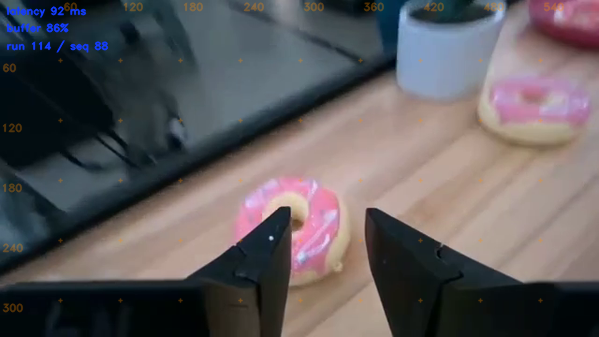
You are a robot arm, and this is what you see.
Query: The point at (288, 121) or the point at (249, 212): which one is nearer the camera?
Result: The point at (249, 212).
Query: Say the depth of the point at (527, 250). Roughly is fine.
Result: 8 inches.
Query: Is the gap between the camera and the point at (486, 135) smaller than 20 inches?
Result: Yes.
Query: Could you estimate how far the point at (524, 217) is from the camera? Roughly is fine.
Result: 8 inches.
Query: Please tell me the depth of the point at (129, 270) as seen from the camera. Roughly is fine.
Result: 9 inches.
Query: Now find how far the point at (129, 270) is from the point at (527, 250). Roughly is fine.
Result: 11 inches.
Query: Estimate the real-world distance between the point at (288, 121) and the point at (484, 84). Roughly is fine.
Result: 9 inches.
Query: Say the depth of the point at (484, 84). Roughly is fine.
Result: 13 inches.
